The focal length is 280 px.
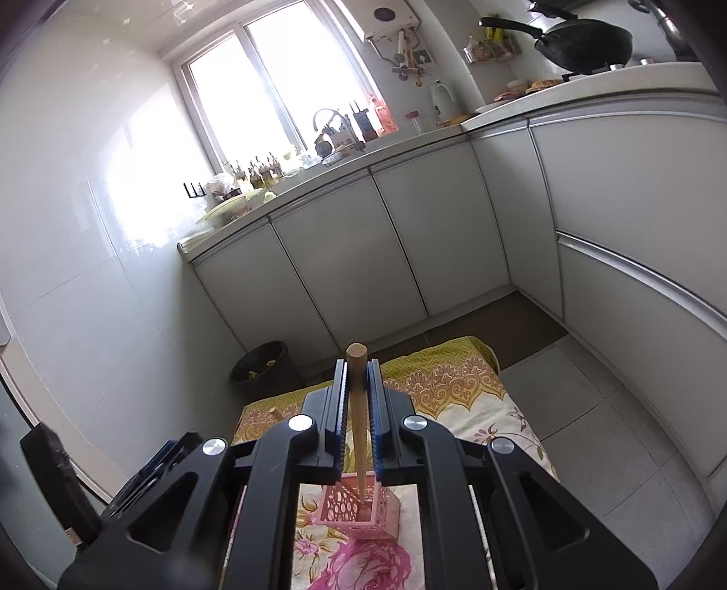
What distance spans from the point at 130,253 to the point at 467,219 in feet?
3.993

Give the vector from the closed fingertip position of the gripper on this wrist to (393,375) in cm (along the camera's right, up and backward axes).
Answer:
(7.3, -12.6, -46.0)

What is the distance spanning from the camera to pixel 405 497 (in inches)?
13.30

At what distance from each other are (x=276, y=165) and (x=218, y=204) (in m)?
0.403

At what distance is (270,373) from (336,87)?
1.561 m

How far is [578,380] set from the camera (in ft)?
2.081

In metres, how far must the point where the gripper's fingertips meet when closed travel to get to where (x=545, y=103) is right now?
0.656

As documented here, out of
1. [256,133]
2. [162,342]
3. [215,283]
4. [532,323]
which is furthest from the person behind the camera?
[256,133]

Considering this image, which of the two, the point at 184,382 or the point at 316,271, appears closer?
the point at 184,382

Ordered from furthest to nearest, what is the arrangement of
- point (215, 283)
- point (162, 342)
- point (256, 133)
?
point (256, 133)
point (215, 283)
point (162, 342)

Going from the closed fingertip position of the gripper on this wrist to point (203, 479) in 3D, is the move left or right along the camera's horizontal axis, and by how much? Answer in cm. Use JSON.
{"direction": "left", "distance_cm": 4.0}

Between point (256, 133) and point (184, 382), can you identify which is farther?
point (256, 133)

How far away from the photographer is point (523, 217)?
0.778 m

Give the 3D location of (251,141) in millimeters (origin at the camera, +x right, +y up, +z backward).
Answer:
(-659, 970, -1425)

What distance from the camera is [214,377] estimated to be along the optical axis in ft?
2.989

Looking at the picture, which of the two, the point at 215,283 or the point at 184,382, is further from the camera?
the point at 215,283

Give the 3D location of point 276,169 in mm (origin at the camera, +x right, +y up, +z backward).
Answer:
(-474, 752, -1431)

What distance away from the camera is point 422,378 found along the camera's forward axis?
54.6 cm

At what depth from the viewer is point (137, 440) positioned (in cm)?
47.7

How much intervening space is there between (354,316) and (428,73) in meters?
1.389

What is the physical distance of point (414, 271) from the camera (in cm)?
107.1

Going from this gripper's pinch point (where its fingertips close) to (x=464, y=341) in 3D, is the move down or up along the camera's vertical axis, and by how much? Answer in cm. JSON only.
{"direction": "down", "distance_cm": 5.5}

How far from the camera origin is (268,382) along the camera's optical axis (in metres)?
0.892

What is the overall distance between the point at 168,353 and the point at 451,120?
5.038 feet

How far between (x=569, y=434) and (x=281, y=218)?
115.2 cm

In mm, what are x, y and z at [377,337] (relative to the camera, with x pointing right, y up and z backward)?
(80, -159, -1186)

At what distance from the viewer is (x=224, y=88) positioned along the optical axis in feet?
4.146
